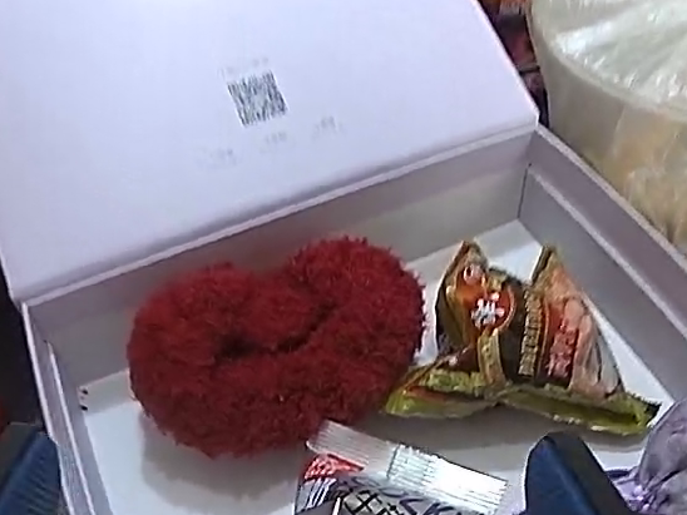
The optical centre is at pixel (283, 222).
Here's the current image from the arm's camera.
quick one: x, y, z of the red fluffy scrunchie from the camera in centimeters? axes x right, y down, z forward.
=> (-1.4, 4.2, 25.1)
